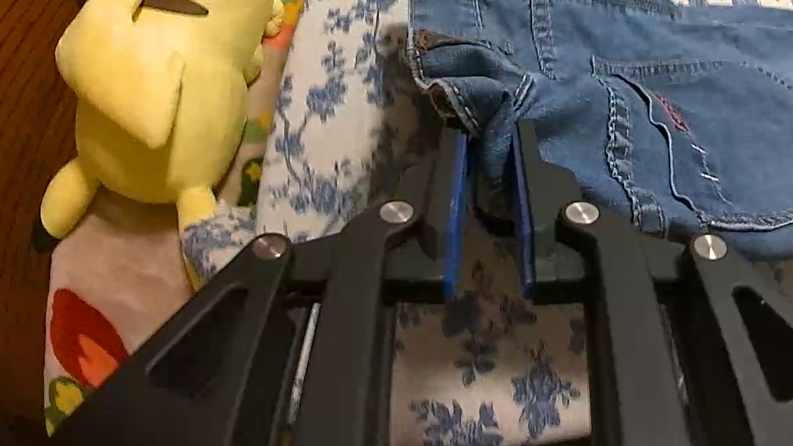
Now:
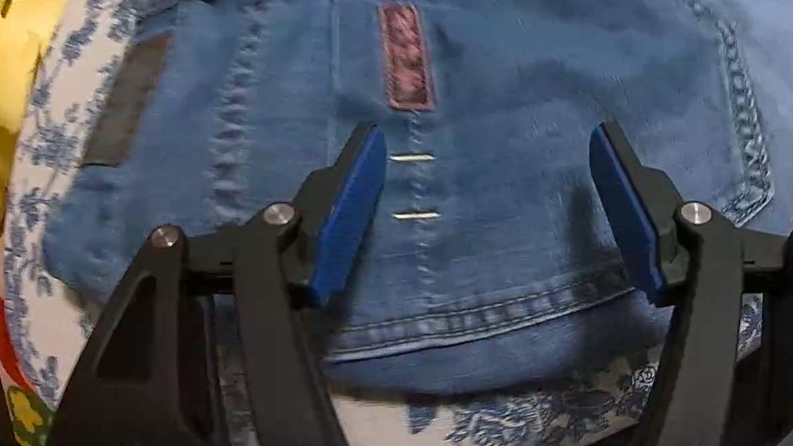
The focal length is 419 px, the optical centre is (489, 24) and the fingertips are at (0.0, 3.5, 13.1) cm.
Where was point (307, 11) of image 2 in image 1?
[585, 91]
